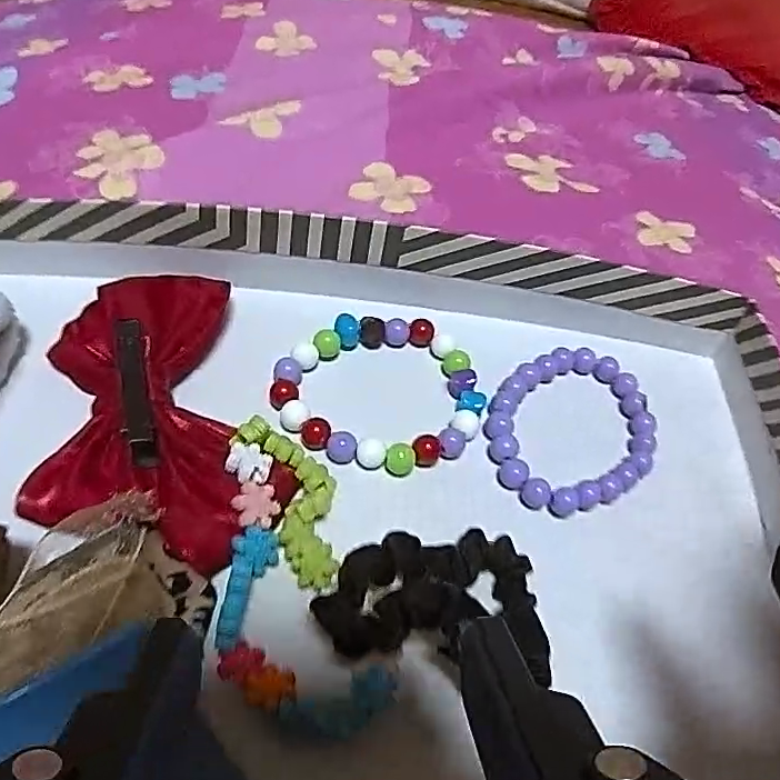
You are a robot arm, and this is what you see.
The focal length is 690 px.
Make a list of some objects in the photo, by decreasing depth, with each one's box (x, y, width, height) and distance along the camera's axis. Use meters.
1. colorful flower bead bracelet: [269, 312, 218, 165], 0.232 m
2. multicolored bead bracelet: [482, 347, 175, 171], 0.210 m
3. red bow hair clip: [16, 276, 223, 298], 0.206 m
4. black scrunchie: [309, 529, 242, 158], 0.171 m
5. colorful flower bead bracelet: [213, 417, 185, 322], 0.164 m

